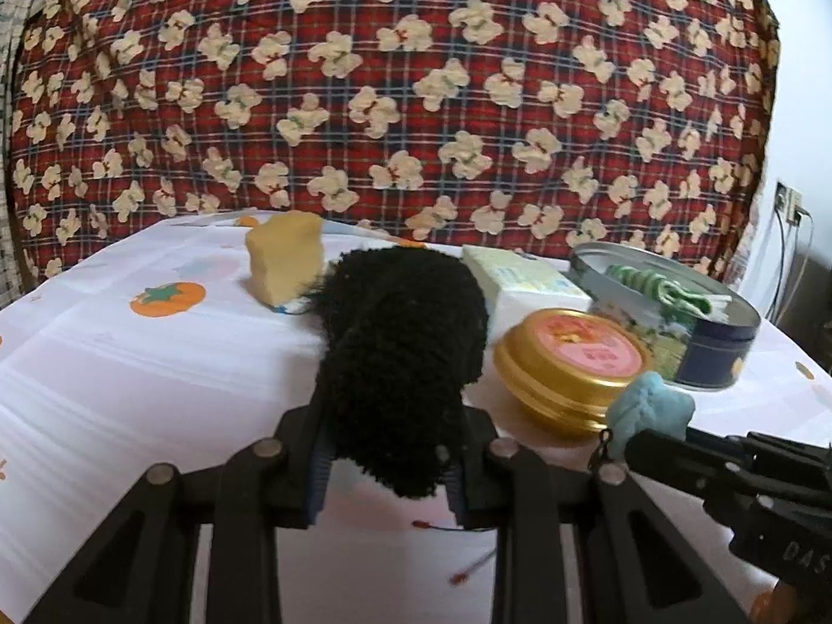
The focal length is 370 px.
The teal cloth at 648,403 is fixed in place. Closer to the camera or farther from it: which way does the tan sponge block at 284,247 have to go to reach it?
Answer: closer
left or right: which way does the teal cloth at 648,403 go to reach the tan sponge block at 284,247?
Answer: left
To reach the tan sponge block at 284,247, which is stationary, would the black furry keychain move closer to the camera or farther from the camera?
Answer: farther
